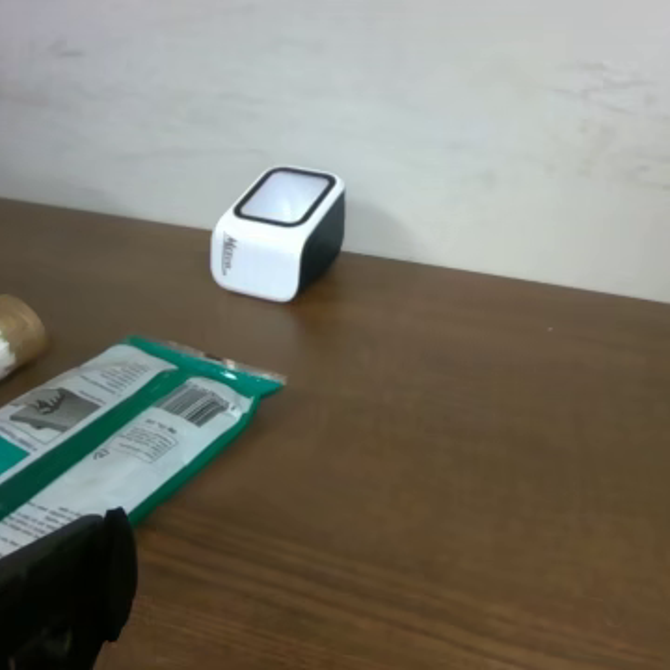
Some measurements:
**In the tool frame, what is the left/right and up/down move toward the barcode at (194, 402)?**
Left 14.1cm, down 12.4cm.

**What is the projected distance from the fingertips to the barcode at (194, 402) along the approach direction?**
25.0cm.

